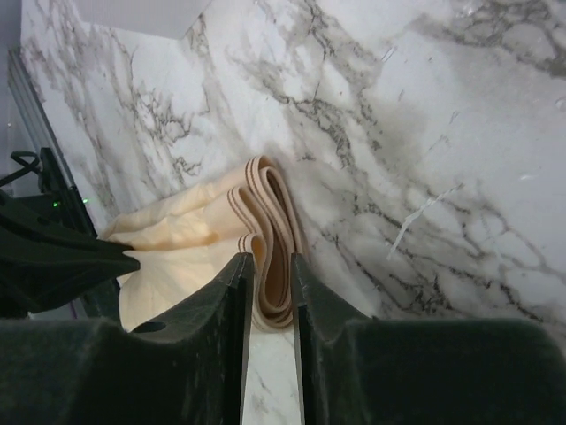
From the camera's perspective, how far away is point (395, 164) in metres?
0.137

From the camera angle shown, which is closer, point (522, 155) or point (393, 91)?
point (522, 155)

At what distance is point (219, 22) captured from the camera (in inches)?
7.65

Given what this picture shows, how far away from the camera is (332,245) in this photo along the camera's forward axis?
16.6 centimetres

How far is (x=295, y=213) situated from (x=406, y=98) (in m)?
0.077

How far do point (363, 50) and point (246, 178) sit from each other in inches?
3.11

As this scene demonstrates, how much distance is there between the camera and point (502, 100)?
10.9 centimetres

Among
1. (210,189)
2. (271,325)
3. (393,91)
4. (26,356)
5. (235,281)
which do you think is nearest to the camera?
(26,356)

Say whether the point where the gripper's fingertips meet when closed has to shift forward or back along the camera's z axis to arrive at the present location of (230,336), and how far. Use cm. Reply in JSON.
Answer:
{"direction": "back", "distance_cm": 4.6}

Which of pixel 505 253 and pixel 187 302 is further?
pixel 505 253

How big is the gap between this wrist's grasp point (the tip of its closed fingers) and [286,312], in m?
0.038

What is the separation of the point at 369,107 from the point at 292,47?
0.169ft

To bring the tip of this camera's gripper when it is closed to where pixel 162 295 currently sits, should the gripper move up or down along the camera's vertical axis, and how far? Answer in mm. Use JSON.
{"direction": "down", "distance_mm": 42}

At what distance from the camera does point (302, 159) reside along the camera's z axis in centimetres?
16.9

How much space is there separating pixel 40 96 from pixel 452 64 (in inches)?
21.10

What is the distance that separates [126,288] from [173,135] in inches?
5.95

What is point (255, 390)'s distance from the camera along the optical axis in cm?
23.1

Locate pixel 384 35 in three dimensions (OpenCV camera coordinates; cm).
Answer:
(3.8, -6.9, 13.2)

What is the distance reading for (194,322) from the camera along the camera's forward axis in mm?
75

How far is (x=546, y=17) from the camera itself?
3.89 inches

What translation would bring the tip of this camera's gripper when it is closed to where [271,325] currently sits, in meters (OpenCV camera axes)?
(-0.001, 0.034, 0.019)

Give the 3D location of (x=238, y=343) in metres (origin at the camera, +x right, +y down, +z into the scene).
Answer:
(-0.016, 0.043, 0.116)

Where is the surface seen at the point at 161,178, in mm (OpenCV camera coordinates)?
(-97, -29, 270)

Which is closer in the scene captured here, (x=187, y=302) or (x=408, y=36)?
(x=187, y=302)

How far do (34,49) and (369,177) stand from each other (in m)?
0.512

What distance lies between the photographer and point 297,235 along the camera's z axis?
0.579 ft

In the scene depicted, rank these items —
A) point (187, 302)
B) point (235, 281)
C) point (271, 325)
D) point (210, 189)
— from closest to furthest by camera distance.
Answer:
1. point (187, 302)
2. point (235, 281)
3. point (271, 325)
4. point (210, 189)
